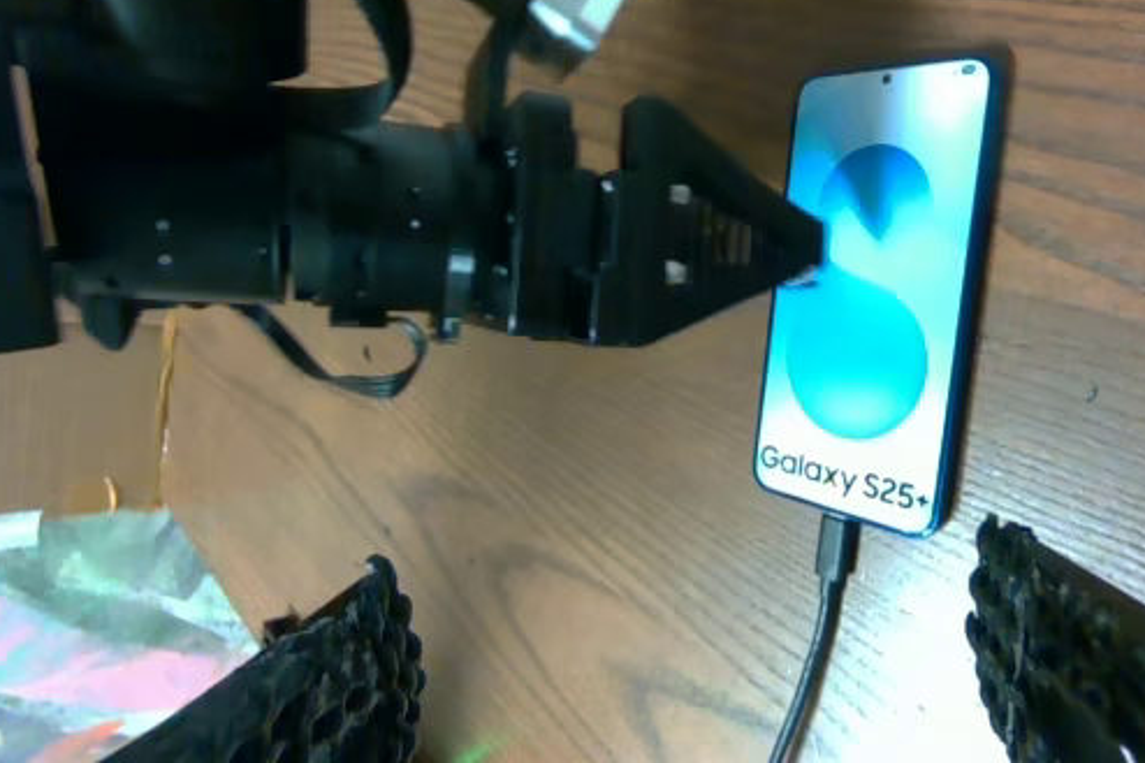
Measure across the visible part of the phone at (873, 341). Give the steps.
Real size ≈ 15.3 cm
Edges: (853, 516), (906, 67)
Apparent size = sqrt((906 - 853)^2 + (516 - 67)^2) = 452 px
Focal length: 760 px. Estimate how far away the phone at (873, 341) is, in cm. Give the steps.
Depth = focal length * real size / apparent size = 760 * 15.3 / 452 = 25.7 cm
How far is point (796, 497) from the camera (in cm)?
27.9
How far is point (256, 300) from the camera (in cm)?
19.6
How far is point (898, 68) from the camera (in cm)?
25.2
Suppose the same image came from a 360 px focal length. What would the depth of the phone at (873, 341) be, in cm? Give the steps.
Depth = focal length * real size / apparent size = 360 * 15.3 / 452 = 12.2 cm
